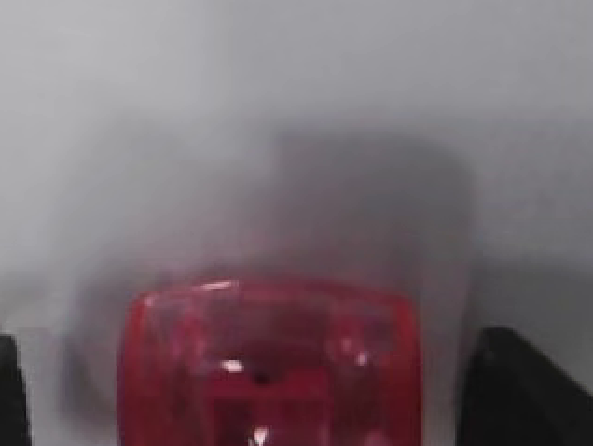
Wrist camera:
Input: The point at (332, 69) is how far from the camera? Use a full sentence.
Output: The point at (332, 69) sits 11.7 cm from the camera.
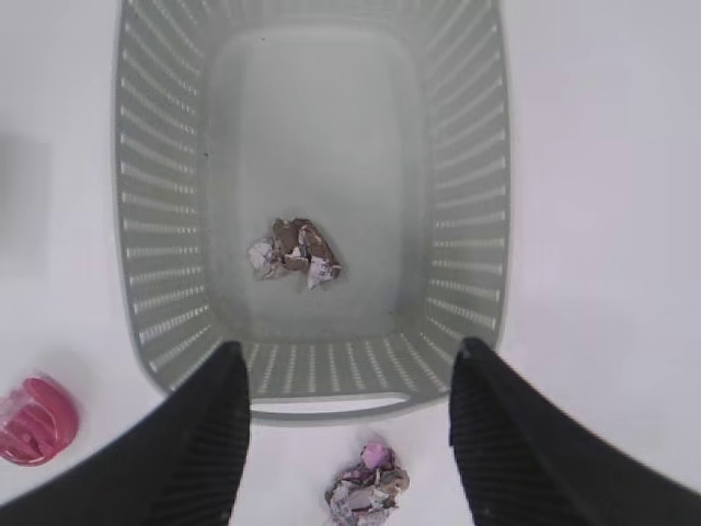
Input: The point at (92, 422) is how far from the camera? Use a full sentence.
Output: The point at (92, 422) sits 29.6 cm from the camera.
